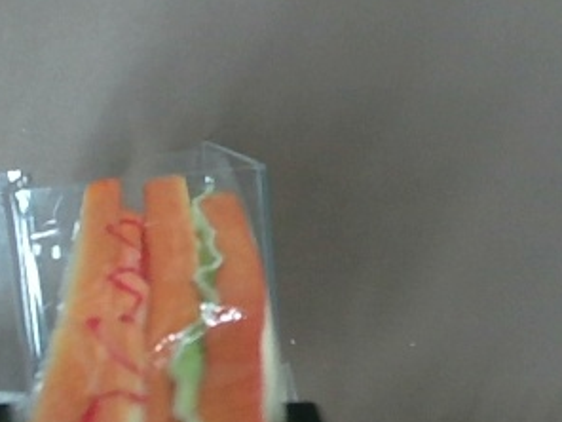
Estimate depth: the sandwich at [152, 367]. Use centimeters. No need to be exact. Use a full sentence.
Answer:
The estimated depth of the sandwich at [152, 367] from the camera is 15 cm.
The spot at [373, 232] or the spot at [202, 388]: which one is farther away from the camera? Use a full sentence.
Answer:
Between the spot at [373, 232] and the spot at [202, 388], the one lying at greater depth is the spot at [373, 232].
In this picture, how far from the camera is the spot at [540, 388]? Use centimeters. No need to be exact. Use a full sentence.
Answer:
The z-distance from the camera to the spot at [540, 388] is 42 cm.
